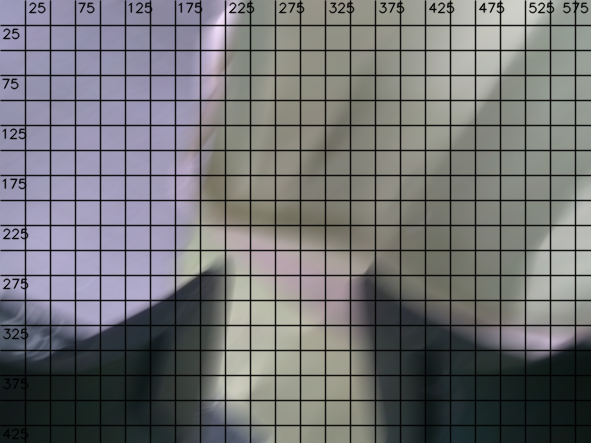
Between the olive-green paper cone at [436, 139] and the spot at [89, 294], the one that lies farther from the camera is the spot at [89, 294].
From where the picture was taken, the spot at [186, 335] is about ninety-six millimetres away.
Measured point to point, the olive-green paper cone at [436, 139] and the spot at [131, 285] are two hundred thirty-three millimetres apart.
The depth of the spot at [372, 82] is one hundred twenty-six millimetres.
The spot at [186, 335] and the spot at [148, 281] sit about two hundred millimetres from each other.
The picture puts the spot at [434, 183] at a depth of one hundred thirty-seven millimetres.
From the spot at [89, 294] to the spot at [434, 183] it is two hundred fifty-six millimetres.
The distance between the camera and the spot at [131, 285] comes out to two hundred eighty-two millimetres.
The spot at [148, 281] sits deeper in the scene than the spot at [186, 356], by one hundred eighty-two millimetres.
